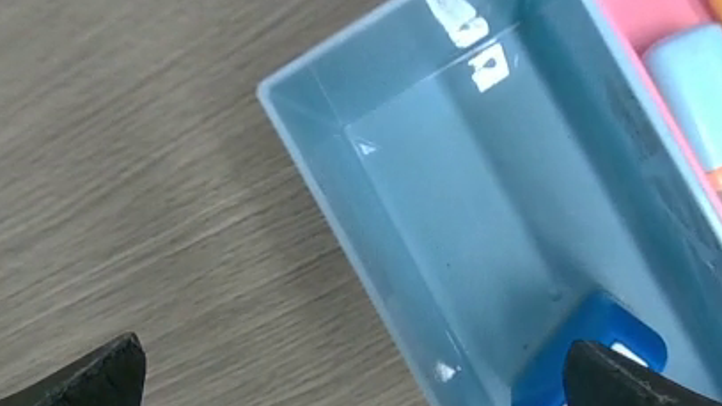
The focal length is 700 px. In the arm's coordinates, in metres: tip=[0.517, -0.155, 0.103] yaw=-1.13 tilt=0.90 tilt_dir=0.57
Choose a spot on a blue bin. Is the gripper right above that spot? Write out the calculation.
Blue bin: at (476, 137)
Going straight down, the gripper lands at: (402, 328)
Gap right in the image ≈ 0.024 m
Gap up in the image ≈ 0.060 m
Image right, in the arm's axes = (cos(yaw), sin(yaw)) = (cos(-1.13), sin(-1.13)) = (0.427, -0.904)
Image up, in the arm's axes = (-sin(yaw), cos(yaw)) = (0.904, 0.427)
Move = gap right × image right + gap up × image up = 0.024 × (0.427, -0.904) + 0.060 × (0.904, 0.427) = (0.064, 0.004) m
Goal = tip + move = (0.517, -0.155) + (0.064, 0.004) = (0.581, -0.151) m
Length of the move = √(0.064² + 0.004²) = 0.064 m
Lined up (within 0.02 m)? 0.064 ≥ 0.02, so no
